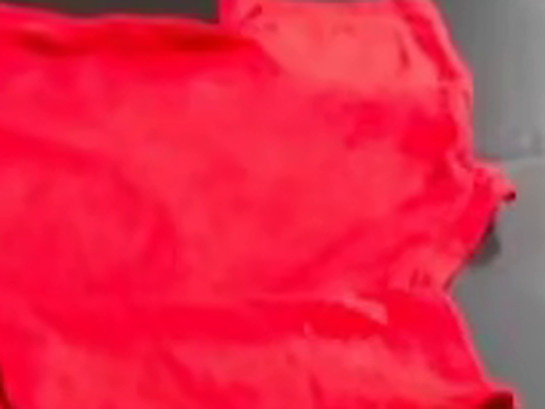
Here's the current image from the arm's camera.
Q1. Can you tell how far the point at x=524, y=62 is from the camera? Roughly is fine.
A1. 0.56 metres.

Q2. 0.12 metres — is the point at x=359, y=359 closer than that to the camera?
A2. No.

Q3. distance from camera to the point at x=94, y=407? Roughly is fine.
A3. 0.26 metres.

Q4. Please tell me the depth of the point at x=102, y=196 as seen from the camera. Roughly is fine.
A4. 0.38 metres.

